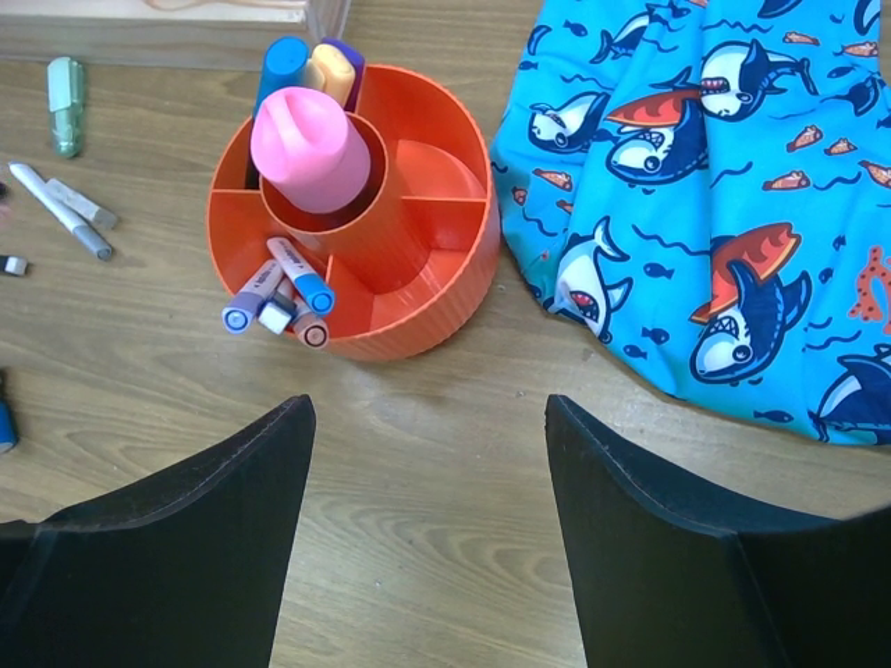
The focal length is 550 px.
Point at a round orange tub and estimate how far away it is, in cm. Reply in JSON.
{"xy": [407, 256], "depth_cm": 30.0}
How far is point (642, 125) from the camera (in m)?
0.315
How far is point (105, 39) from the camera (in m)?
0.409
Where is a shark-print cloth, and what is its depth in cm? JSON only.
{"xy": [691, 149], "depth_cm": 30.4}
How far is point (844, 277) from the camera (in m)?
0.276
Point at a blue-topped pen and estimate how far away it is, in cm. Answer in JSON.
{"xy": [286, 59], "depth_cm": 22.8}
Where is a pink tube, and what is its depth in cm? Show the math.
Pixel: (308, 149)
Edges: (263, 103), (355, 195)
Apparent size = √((355 - 263)² + (195 - 103)²) = 130 px
True size ≈ 5.0 cm
Distance = focal length × true size / apparent size = 550 × 5.0 / 130 = 21.2 cm
